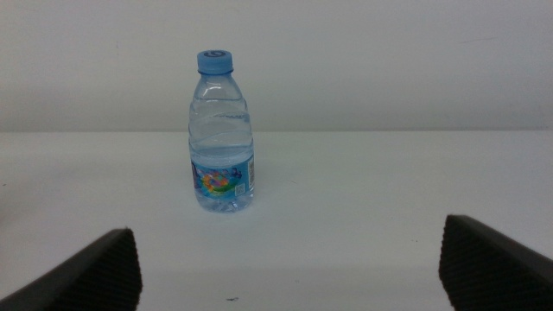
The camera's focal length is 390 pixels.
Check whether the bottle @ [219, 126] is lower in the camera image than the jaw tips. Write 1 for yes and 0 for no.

0

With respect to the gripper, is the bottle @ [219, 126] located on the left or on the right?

left

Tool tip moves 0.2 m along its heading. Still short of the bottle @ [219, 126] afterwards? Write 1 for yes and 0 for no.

1

